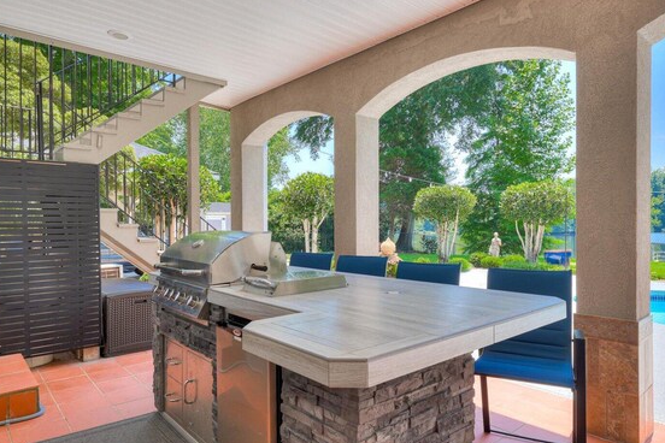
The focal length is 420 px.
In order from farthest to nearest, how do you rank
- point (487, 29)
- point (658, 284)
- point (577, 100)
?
point (658, 284) → point (487, 29) → point (577, 100)

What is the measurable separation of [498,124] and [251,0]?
11696 mm

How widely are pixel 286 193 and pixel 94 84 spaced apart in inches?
240

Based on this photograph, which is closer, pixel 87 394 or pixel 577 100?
pixel 577 100

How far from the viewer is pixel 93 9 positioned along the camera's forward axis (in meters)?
3.81

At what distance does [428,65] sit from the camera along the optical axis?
394 centimetres

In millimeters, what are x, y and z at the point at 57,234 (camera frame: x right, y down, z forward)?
(-2625, 125, 4160)

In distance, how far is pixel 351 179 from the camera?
15.5 feet

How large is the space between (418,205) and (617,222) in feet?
23.0

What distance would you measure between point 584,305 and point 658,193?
864 cm

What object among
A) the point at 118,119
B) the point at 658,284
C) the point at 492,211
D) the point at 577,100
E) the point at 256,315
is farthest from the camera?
the point at 492,211

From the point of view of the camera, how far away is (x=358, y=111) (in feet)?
15.2

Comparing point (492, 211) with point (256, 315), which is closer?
point (256, 315)

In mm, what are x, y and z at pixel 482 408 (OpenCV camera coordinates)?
(1026, 1278, 2820)

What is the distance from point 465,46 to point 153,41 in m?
3.08

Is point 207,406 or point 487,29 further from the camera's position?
point 487,29

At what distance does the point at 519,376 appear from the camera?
2115 millimetres

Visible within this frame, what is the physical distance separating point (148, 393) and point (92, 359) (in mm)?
1291

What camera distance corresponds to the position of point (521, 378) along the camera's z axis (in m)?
2.10

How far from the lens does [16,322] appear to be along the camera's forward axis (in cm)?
393

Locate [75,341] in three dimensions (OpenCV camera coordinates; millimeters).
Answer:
(-2514, 1178, 4224)

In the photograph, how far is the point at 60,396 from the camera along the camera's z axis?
136 inches

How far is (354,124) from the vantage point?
15.3 feet
